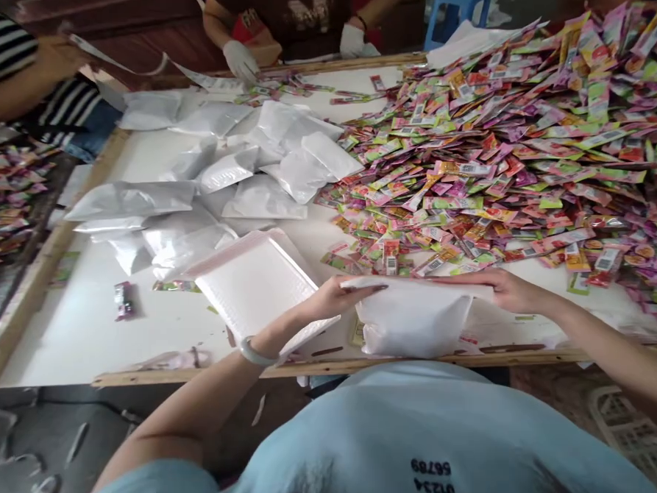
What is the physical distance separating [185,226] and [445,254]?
532 millimetres

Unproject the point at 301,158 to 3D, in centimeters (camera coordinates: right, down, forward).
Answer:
(-5.6, -26.8, 57.1)

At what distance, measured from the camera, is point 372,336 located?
360mm

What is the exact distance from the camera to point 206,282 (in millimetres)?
490

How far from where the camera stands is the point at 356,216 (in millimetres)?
532

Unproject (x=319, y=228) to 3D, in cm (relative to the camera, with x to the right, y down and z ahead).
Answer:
(-1.5, -5.3, 55.6)

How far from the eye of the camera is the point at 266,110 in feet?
2.159

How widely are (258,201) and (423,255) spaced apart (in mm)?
392

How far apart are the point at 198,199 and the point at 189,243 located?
151mm

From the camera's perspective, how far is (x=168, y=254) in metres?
0.543

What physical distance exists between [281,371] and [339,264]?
0.261 meters

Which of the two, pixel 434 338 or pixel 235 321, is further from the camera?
pixel 235 321

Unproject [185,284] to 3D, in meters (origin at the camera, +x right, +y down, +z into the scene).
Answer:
(-0.295, 0.109, 0.573)

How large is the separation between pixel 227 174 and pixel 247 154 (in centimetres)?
9.1

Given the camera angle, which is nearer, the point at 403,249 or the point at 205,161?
the point at 403,249

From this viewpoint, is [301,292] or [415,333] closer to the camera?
[415,333]

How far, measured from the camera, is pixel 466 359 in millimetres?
341

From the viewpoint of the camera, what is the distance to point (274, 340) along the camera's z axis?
12.47 inches

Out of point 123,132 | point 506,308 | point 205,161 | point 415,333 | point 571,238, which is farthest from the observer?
point 123,132

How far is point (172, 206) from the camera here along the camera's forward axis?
1.752 ft

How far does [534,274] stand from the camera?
1.271 ft

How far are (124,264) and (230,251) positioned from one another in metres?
0.272

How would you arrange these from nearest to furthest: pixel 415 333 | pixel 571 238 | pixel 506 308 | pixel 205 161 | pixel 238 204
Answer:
pixel 506 308 < pixel 415 333 < pixel 571 238 < pixel 238 204 < pixel 205 161
